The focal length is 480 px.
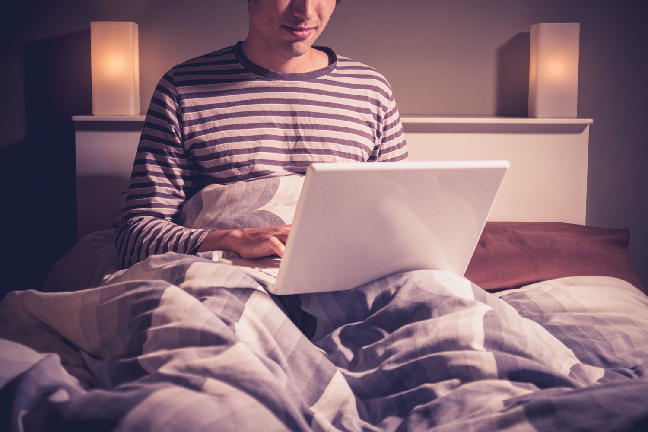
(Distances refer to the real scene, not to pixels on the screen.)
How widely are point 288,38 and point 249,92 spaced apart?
0.52 feet

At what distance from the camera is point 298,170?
1121 millimetres

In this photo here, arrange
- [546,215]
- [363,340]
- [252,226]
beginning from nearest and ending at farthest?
[363,340] < [252,226] < [546,215]

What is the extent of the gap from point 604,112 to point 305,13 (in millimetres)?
1561

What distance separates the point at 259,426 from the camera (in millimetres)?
421

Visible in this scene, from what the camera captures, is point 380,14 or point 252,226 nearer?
point 252,226

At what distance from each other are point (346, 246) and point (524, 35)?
68.4 inches

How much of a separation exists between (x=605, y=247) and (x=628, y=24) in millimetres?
1311

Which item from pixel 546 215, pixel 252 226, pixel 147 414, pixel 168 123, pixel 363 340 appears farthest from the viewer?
pixel 546 215

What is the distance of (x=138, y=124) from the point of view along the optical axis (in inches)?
67.9

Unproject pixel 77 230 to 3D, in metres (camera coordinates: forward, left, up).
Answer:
(1.94, 1.01, -0.06)

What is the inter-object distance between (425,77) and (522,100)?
422 millimetres

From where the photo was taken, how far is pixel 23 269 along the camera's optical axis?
1986 mm

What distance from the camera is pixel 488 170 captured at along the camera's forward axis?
0.65 meters

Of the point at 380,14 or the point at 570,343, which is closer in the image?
the point at 570,343

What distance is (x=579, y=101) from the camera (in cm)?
202

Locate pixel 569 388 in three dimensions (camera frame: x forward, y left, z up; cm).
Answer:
(53, -27, -19)

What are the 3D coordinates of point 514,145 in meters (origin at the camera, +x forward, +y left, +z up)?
(1.85, -0.74, 0.27)

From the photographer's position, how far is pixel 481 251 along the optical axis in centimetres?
117

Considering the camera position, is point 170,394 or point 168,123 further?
point 168,123

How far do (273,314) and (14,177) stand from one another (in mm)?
1767

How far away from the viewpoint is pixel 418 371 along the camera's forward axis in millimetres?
576

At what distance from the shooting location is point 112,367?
0.55 m
